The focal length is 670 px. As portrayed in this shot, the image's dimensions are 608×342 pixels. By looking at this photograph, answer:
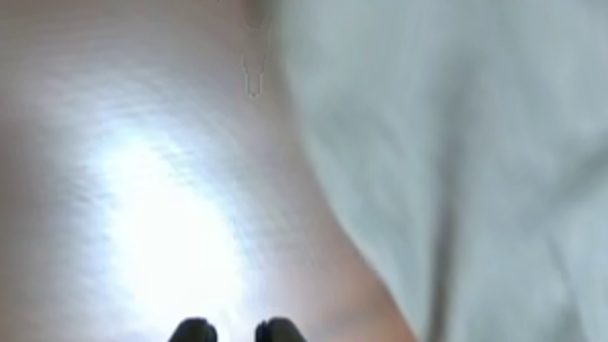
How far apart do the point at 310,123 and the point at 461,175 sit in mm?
74

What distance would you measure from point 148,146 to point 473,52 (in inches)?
4.88

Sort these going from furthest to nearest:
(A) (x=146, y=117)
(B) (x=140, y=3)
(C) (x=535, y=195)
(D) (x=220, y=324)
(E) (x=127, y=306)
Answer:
(C) (x=535, y=195)
(D) (x=220, y=324)
(E) (x=127, y=306)
(A) (x=146, y=117)
(B) (x=140, y=3)

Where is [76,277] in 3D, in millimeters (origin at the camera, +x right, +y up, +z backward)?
(-84, -39, -241)

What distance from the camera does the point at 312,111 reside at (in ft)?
0.79

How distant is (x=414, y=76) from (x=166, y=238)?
0.357ft

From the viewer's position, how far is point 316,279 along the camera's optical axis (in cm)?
28.1

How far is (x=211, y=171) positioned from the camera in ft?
0.78

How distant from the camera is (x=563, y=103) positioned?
0.910ft

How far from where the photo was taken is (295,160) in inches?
9.75

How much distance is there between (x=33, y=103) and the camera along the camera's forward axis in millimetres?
203

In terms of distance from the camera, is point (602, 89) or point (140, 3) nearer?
point (140, 3)

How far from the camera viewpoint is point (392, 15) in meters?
0.23

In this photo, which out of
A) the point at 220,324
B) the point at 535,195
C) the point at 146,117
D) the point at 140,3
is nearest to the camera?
the point at 140,3

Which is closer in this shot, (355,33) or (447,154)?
(355,33)

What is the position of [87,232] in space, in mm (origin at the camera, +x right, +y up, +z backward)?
(-78, -22, -233)

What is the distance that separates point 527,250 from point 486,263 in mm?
21

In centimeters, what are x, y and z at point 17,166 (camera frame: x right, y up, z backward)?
(-9.5, 0.1, -21.2)

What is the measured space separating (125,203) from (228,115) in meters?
0.05

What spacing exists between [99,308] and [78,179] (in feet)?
0.19

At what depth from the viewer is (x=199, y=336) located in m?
0.08

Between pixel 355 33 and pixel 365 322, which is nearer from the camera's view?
pixel 355 33

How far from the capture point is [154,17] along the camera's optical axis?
202mm
